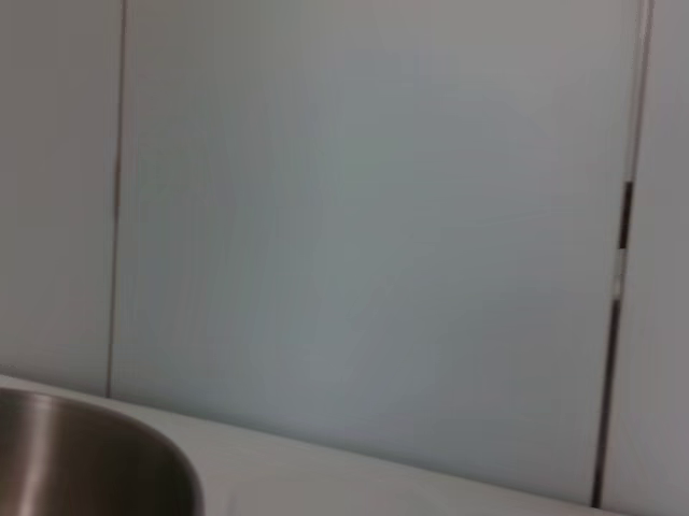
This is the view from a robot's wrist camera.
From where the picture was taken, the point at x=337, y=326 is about 484mm away.
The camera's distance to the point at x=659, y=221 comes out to 404mm.
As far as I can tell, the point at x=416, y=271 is 459mm from the camera.
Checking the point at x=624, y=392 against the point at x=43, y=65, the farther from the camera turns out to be the point at x=43, y=65.
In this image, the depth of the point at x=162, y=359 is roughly 546mm.
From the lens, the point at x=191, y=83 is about 513mm away.
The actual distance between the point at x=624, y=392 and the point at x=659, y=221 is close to 110mm.
